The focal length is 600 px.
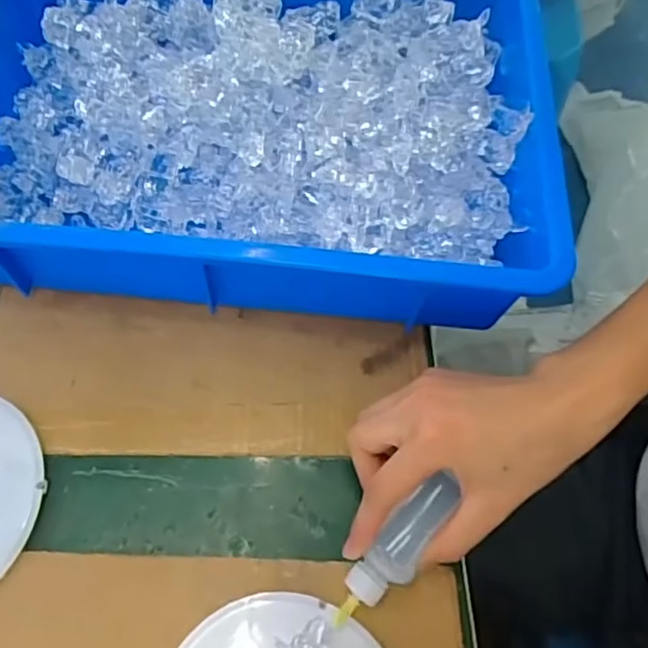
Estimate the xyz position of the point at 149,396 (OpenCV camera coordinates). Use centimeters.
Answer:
(-11.5, 4.7, 38.7)

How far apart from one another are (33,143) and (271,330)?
0.22m

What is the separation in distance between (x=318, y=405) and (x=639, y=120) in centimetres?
114.5

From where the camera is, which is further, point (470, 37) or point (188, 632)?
point (470, 37)

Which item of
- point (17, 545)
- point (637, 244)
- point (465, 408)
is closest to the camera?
point (465, 408)

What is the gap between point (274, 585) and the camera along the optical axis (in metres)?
0.34

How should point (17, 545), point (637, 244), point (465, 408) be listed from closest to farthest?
1. point (465, 408)
2. point (17, 545)
3. point (637, 244)

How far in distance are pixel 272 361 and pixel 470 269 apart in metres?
0.14

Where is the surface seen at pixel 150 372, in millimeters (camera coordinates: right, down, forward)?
(-116, 32, 394)

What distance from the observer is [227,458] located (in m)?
0.38

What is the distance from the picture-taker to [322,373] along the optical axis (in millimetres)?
401

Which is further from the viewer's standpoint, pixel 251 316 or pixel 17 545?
pixel 251 316

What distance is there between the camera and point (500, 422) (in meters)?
0.31

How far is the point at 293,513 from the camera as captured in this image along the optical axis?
36.8 cm

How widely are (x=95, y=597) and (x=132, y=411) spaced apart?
4.19 inches

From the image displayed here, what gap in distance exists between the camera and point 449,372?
34.3cm

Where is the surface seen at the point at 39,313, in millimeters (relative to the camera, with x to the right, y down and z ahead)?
(-200, -8, 407)

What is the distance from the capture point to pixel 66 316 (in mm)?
406

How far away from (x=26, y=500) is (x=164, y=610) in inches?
4.08

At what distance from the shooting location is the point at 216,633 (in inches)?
13.04

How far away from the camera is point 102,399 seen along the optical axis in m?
0.39

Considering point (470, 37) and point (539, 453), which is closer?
point (539, 453)

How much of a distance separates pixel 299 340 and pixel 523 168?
0.19 m
